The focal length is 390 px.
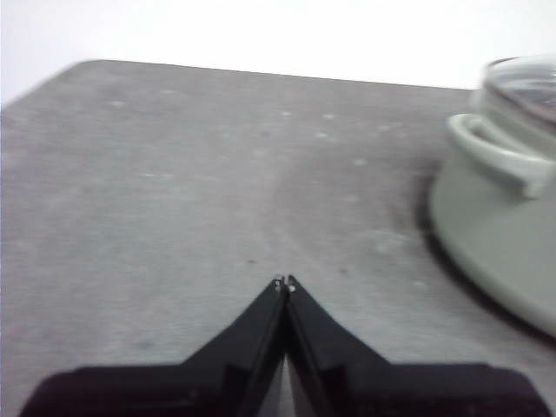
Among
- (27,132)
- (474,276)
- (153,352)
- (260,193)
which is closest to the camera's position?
(153,352)

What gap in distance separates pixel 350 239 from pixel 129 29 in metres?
0.60

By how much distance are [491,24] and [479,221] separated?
605 millimetres

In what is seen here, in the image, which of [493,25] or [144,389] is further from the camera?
[493,25]

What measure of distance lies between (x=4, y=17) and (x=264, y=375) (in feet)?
2.78

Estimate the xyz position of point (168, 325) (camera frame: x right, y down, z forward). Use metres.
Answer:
(-0.075, 0.075, 0.255)

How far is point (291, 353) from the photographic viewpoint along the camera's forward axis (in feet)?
0.35

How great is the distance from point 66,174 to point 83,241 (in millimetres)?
113

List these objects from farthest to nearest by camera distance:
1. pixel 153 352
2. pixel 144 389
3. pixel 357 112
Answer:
pixel 357 112 > pixel 153 352 > pixel 144 389

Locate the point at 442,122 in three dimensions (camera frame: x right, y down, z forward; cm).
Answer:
(24.1, -13.3, 60.3)

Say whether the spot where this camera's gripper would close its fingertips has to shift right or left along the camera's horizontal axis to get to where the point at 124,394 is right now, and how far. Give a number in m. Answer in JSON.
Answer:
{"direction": "left", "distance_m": 0.021}

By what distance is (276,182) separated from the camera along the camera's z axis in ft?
1.36

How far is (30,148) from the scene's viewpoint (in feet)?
1.39

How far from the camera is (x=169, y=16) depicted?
69.4cm

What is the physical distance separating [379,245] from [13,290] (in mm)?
276

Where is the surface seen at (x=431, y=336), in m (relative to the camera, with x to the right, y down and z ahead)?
(0.099, 0.086, 0.267)

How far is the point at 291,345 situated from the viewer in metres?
0.11

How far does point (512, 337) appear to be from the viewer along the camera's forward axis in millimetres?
272

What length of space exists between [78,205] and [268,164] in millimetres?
195

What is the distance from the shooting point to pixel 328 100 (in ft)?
2.12

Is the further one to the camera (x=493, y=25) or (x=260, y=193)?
(x=493, y=25)

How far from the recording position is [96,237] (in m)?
0.32

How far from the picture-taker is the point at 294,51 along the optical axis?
734mm

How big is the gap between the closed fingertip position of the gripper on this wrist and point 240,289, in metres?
0.16

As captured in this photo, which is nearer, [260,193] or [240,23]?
[260,193]

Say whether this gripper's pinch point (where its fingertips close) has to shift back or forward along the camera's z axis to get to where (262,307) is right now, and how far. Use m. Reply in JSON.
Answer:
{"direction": "back", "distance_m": 0.028}

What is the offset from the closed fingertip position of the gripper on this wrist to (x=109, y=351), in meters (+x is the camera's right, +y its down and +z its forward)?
(-0.104, 0.058, 0.103)
